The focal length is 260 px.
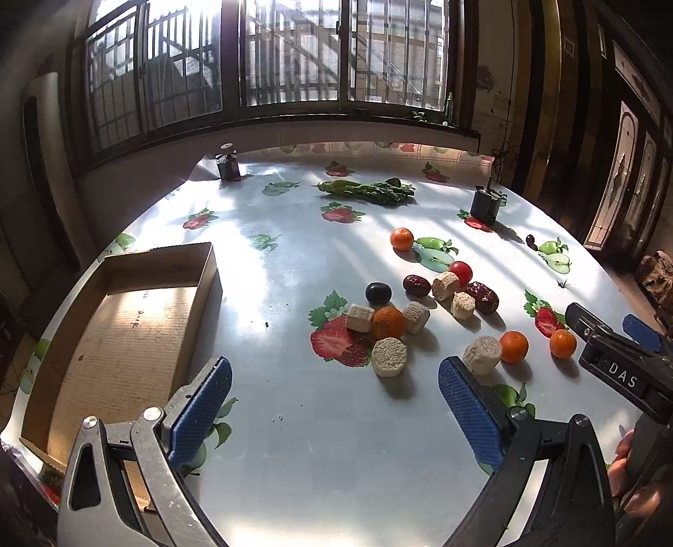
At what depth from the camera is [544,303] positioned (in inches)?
10.75

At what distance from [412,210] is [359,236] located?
15.4cm

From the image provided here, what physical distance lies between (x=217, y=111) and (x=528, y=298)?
1.642 meters

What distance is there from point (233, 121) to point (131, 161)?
0.739 meters

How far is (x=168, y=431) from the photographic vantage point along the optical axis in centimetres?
5.7

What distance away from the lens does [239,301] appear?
27.7 cm

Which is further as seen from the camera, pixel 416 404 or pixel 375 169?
pixel 375 169

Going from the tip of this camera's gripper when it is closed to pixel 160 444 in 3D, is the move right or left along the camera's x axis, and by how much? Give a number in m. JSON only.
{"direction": "left", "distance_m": 0.050}

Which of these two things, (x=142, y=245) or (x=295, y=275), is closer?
(x=295, y=275)

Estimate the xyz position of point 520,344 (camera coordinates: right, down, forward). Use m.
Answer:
(0.180, 0.059, 0.199)

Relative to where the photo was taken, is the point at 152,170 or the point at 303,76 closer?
the point at 303,76

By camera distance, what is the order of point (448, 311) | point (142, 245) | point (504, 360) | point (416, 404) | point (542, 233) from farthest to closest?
point (542, 233)
point (142, 245)
point (448, 311)
point (504, 360)
point (416, 404)

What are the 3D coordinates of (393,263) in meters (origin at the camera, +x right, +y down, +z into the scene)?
(0.076, -0.027, 0.331)

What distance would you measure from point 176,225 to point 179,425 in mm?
475

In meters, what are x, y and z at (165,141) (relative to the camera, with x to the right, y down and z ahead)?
(-0.974, -0.815, 1.074)

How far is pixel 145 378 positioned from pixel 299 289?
19.6cm

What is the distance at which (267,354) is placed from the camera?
225 millimetres

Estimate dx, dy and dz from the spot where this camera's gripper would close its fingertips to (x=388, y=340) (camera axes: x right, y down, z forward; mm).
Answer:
(45, 13, 80)

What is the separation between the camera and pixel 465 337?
240 millimetres

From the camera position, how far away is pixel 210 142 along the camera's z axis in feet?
3.706

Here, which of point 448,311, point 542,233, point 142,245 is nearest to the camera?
point 448,311

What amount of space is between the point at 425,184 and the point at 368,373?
540 mm

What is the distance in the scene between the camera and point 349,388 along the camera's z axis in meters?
0.202

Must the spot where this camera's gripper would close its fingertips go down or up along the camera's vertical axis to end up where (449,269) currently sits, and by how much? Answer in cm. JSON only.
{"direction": "up", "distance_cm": 5.3}

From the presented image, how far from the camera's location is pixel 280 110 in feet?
3.839

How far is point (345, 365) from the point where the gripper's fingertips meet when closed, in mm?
96

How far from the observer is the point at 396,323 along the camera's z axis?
22.2 centimetres
